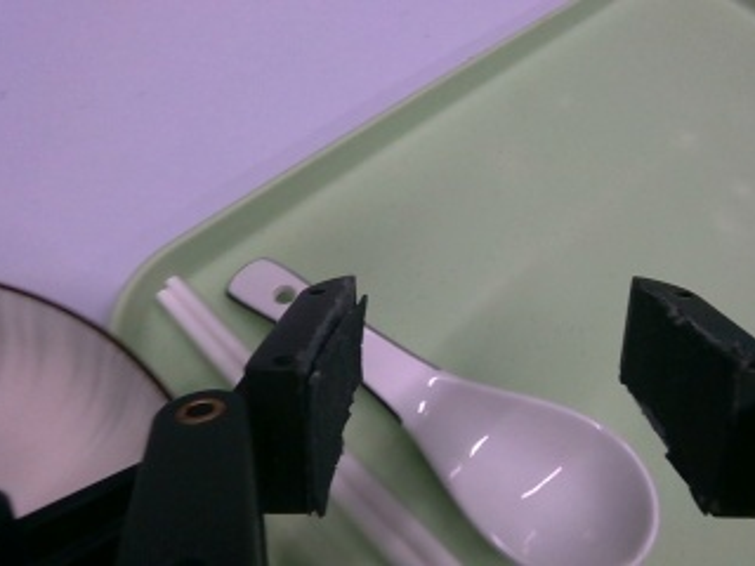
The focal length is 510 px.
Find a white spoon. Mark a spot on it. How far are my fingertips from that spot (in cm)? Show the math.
Where the fingertips would meet: at (492, 317), depth: about 11.4 cm
White spoon: at (546, 482), depth: about 13.7 cm
Forward = object depth - fingertip depth = 13.7 - 11.4 = 2.3 cm
Right of the fingertips: about 1.7 cm
Down from the fingertips: about 4.6 cm
Total distance = sqrt(forward^2 + right^2 + down^2) = sqrt(2.3^2 + 1.7^2 + 4.6^2) = 5.4 cm
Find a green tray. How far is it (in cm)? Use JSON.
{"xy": [675, 142], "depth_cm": 23.6}
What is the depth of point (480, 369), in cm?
16.5
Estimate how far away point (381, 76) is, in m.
0.224
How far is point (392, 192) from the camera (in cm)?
19.3
